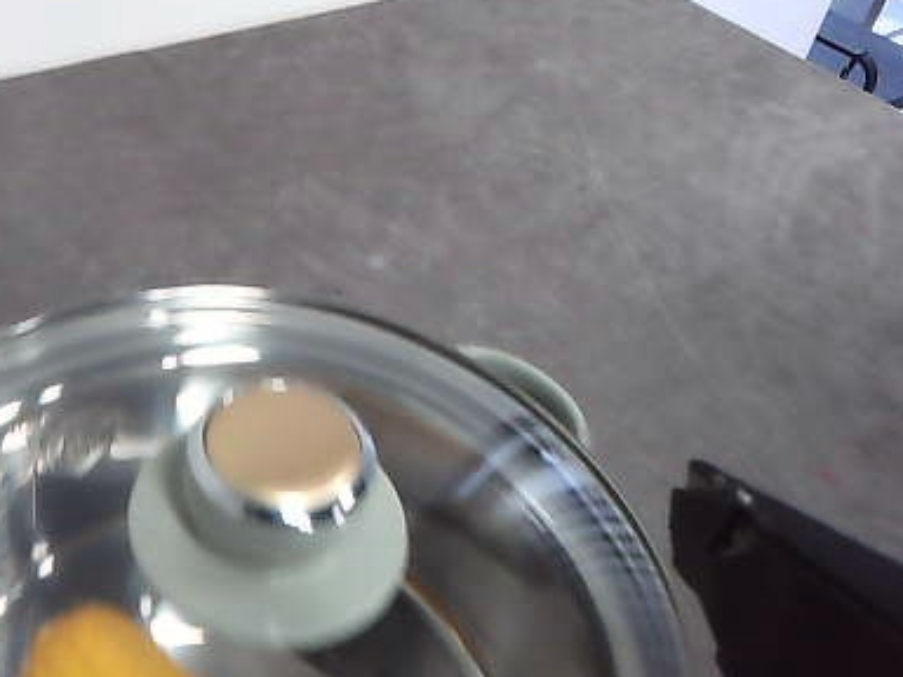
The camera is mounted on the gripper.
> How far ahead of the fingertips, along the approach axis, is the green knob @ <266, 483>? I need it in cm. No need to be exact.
around 10 cm
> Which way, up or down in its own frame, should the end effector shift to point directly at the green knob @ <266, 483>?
down
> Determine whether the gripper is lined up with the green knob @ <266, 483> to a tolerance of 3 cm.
no
